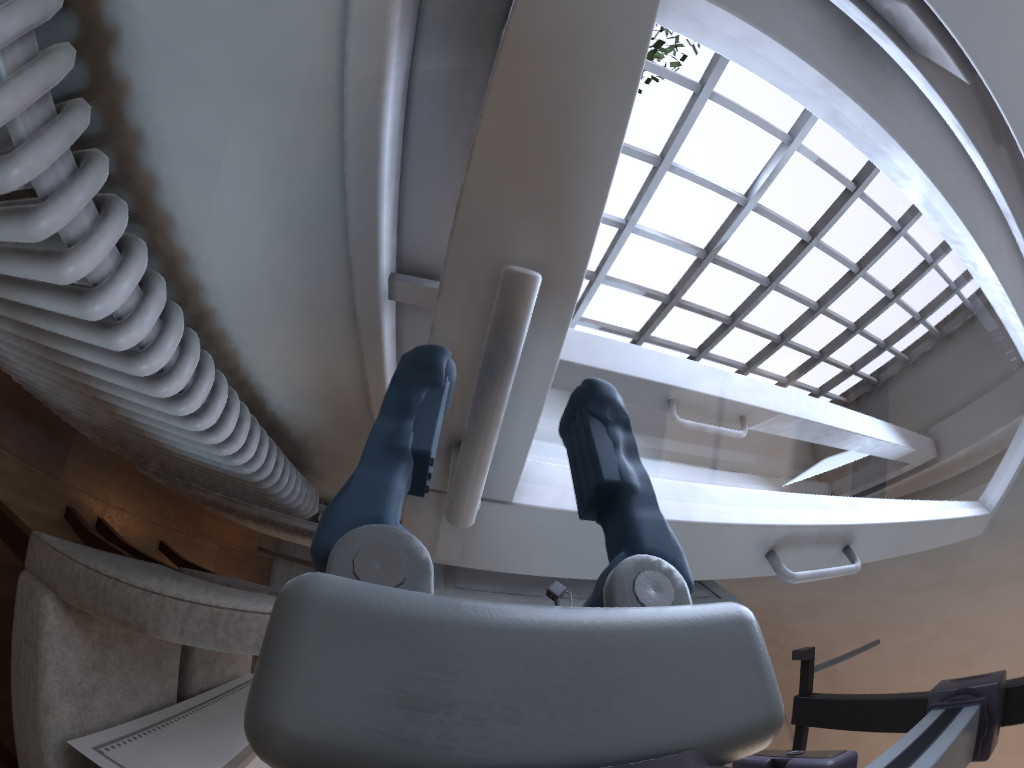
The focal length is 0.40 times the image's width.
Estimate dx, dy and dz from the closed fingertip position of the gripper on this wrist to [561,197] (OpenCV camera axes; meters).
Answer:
(0.020, -0.075, 0.022)

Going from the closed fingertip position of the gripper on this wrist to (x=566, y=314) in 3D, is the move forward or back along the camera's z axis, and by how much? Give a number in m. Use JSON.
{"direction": "forward", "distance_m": 0.042}

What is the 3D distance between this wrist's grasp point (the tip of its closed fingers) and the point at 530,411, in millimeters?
63

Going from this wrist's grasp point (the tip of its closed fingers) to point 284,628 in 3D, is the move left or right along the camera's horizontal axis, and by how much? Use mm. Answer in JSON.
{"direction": "left", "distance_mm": 25}

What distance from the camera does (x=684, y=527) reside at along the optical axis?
22.7 cm

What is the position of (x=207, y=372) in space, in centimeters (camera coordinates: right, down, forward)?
(-30.0, -1.1, 32.2)

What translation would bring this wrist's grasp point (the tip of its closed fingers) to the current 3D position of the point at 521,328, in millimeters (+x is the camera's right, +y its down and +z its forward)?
(3, -20, -1)

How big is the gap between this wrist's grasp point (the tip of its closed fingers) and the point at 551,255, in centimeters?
6.5

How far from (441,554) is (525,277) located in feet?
0.470

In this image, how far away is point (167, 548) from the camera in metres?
1.070

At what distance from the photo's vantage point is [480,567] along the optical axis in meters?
0.230

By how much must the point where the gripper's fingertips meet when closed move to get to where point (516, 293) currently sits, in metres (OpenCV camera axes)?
(0.002, -0.030, -0.006)

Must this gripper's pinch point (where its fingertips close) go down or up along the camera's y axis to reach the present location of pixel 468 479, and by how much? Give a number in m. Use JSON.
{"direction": "down", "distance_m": 0.032}

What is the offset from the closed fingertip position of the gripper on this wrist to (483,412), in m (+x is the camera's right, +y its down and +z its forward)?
(-0.009, 0.006, 0.010)

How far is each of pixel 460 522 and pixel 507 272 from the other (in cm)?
9.8

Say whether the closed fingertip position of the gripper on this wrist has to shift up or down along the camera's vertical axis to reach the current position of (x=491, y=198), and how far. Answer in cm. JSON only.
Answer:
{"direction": "up", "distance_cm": 7.4}

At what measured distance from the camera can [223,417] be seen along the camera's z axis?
0.377m

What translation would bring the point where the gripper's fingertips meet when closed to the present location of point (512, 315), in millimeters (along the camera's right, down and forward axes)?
(1, -24, -4)

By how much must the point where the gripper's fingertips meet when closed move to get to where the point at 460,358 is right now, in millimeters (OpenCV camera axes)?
(-21, -14, 48)

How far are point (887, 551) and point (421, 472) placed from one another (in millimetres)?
530
